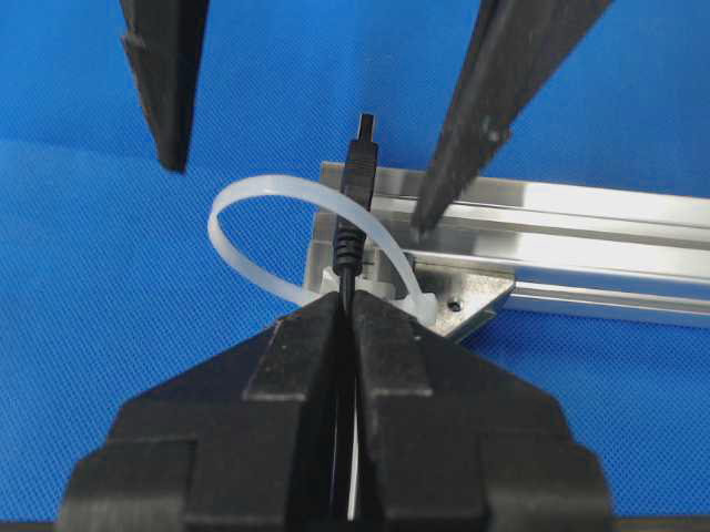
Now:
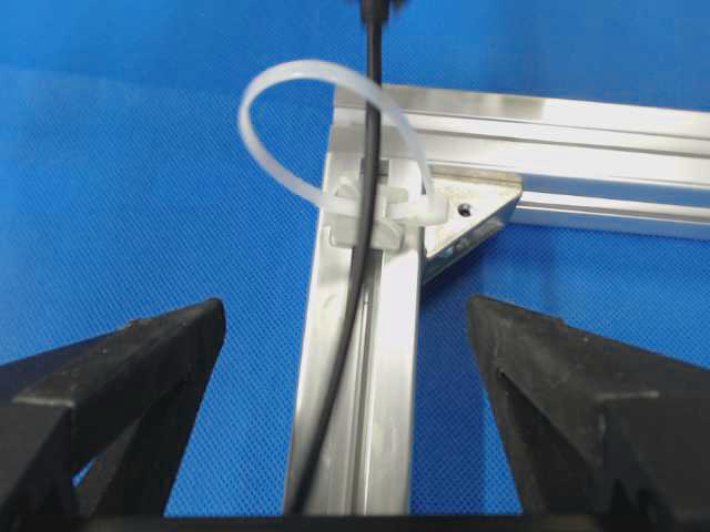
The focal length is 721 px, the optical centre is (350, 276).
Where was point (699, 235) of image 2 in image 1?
[700, 324]
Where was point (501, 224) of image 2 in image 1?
[494, 313]
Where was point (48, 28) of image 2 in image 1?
[25, 95]
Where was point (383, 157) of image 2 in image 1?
[369, 248]
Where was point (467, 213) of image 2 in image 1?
[457, 306]
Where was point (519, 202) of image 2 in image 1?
[512, 291]
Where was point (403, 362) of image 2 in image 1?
hidden
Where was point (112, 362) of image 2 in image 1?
on the gripper
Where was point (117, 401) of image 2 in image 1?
on the gripper
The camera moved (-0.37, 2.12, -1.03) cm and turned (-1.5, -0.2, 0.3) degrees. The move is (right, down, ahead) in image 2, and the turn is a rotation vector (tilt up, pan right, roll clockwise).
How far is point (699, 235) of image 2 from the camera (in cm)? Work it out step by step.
In image 1: (700, 324)
Lens distortion: small
Corrected for the turn = (700, 324) rotated by (1.5, 0.2, -0.3) degrees = (703, 303)
Shift in y = 303 - 235 = 68 px
Pixels from centre = 303 - 276 = 27 px
Depth = (focal length * move down - pixels from centre * move ahead) / shift = (721 * 2.12 - 27 * (-1.03)) / 68 = (1528.52 - (-27.81)) / 68 = 1556.33 / 68 = 22.9 cm
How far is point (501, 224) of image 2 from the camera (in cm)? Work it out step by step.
In image 1: (494, 313)
Lens distortion: small
Corrected for the turn = (494, 313) rotated by (1.5, 0.2, -0.3) degrees = (497, 293)
Shift in y = 293 - 224 = 69 px
Pixels from centre = 293 - 276 = 17 px
Depth = (focal length * move down - pixels from centre * move ahead) / shift = (721 * 2.12 - 17 * (-1.03)) / 69 = (1528.52 - (-17.51)) / 69 = 1546.03 / 69 = 22.4 cm
